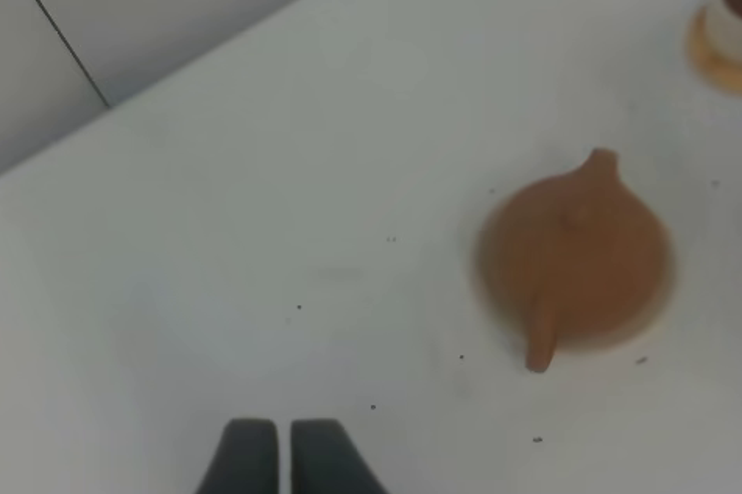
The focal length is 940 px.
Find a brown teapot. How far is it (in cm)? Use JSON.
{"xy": [575, 256], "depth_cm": 49.9}
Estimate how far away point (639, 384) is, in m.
0.512
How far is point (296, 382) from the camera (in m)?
0.554
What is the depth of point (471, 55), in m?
0.618
